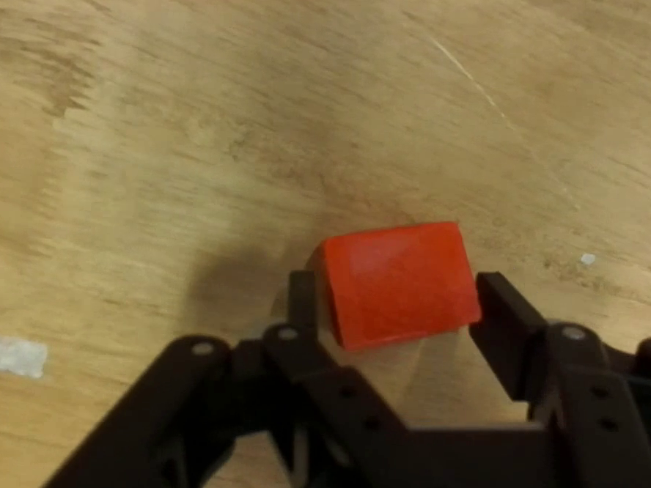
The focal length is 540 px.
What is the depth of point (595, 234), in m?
0.179
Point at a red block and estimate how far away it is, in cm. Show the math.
Position in the image: (401, 285)
Edges: (326, 298), (470, 268)
Size in the image = sqrt((470 - 326)^2 + (298 - 268)^2) = 147 px
Physical size: about 4.3 cm
Depth = focal length * physical size / size in the image = 540 * 4.3 / 147 = 15.8 cm
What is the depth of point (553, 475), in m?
0.084
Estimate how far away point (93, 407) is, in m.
0.185
